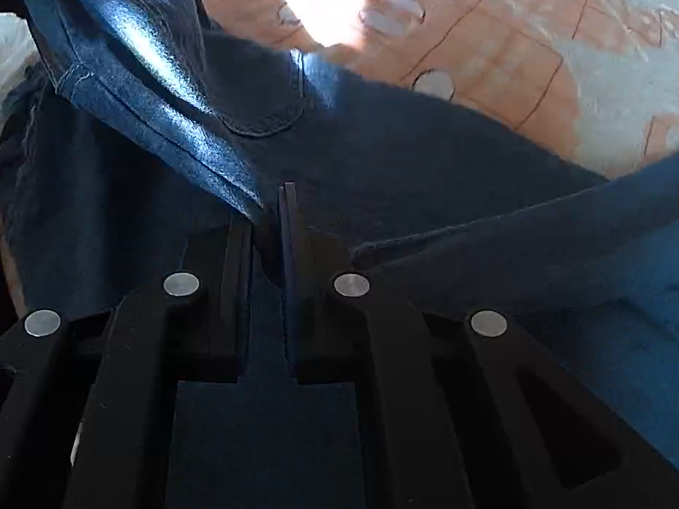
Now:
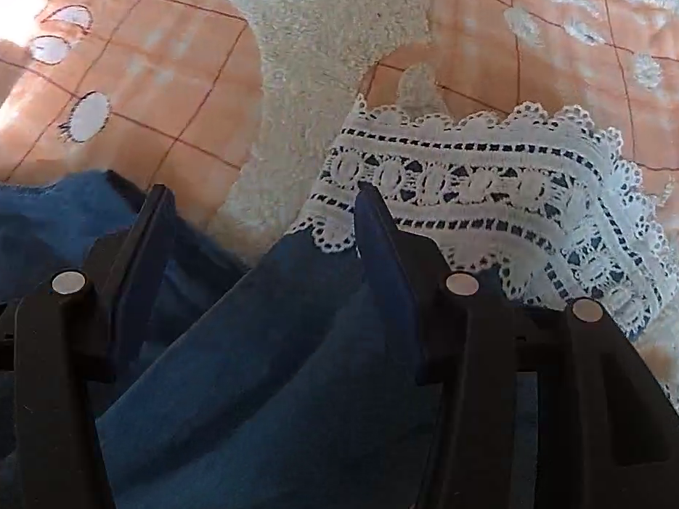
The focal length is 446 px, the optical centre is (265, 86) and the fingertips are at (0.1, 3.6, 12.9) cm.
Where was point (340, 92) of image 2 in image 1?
[632, 130]
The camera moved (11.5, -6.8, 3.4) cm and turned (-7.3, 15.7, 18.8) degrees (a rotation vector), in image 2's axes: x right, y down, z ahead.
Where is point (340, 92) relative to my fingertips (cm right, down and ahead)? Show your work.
Same point in image 1: (632, 130)
Lens distortion: too large to triangulate
Depth: about 21.4 cm
Right of the camera = (x - centre x) * depth / focal length = (340 - 265) * 21.4 / 446 = 3.6 cm
Down from the camera = (y - centre y) * depth / focal length = (92 - 86) * 21.4 / 446 = 0.3 cm
Offset = (right, down, depth) - fingertips = (3.6, 0.3, 21.4) - (0.1, 3.6, 12.9) = (3.5, -3.3, 8.5) cm
Would closing now pinch that exact spot? no
